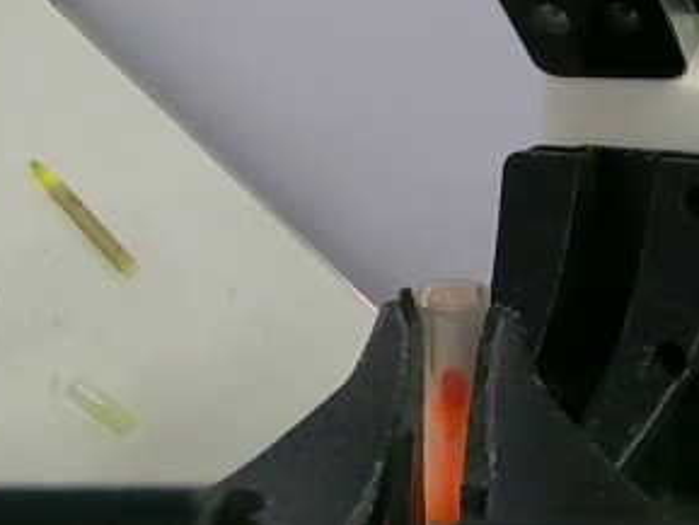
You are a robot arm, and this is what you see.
which one closer to camera, the yellow-green pen at (85, 216) or the surface at (477, 156)? Answer: yellow-green pen at (85, 216)
How far off is the yellow-green pen at (85, 216) from the yellow-green cap at (102, 405) (cm)? Number only. Answer: 16.1
At what distance from the camera does the yellow-green cap at (102, 405) appear (cm)? Number only. Answer: 57.2
